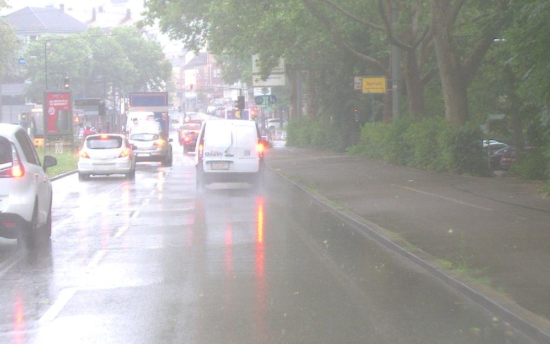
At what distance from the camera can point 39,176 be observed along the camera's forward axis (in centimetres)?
2349

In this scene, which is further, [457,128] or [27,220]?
[457,128]

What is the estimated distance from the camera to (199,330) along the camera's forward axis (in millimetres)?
14348

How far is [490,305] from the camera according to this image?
1617cm

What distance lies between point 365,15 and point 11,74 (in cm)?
2755

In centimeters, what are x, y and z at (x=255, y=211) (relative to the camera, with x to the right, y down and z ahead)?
(-49, 99, 4717)

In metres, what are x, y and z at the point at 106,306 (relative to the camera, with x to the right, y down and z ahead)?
(-1.48, 1.17, 16.58)

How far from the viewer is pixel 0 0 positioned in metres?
52.9

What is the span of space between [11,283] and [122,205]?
35.8m

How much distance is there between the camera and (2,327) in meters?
23.2

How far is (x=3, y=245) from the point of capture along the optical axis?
23.1m

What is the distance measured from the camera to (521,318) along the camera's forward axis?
14808 millimetres

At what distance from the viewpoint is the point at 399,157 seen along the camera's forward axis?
72930 mm

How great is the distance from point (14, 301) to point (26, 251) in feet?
2.09

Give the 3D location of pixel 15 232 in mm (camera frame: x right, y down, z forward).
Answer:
(-3235, 746, 23481)

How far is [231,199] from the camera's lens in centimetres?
4706

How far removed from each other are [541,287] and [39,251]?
846 cm

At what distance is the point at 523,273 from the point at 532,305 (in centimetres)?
291

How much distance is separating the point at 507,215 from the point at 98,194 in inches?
1243
